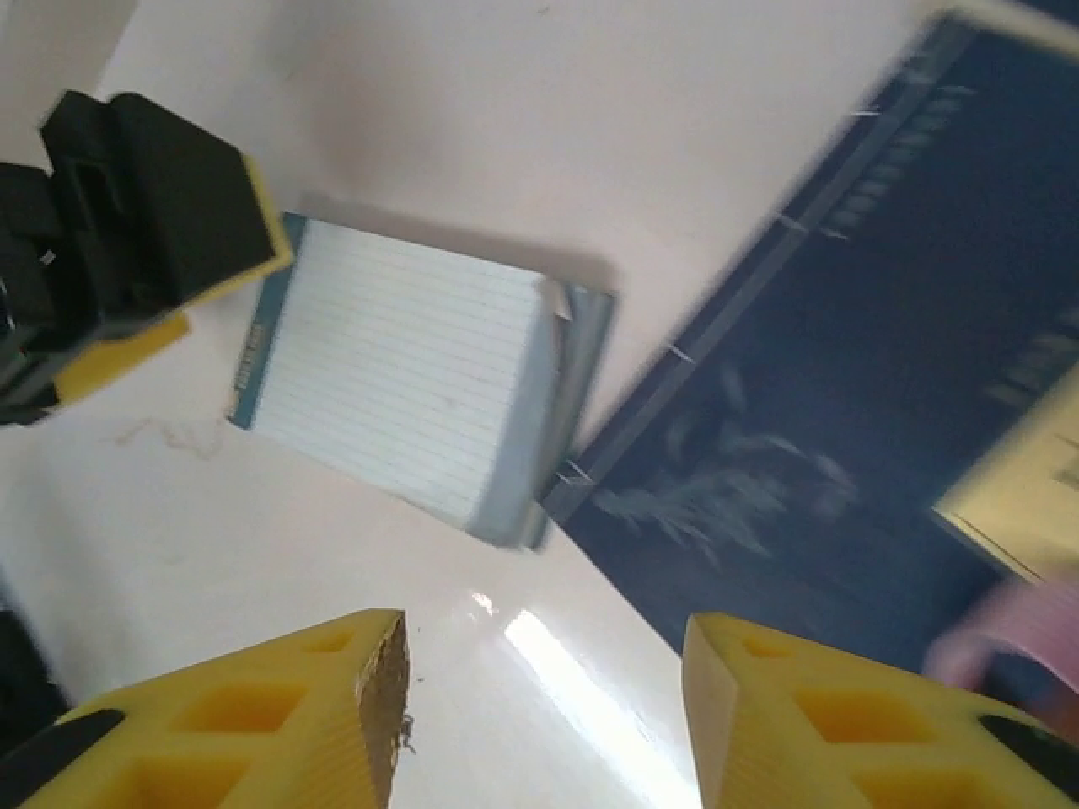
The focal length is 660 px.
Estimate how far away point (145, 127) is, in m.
0.177
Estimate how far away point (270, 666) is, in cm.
7.3
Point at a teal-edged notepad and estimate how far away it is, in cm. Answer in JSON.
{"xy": [407, 381], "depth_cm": 24.1}
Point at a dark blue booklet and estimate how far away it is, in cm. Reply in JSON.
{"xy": [843, 420], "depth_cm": 18.0}
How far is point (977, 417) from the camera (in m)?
0.166
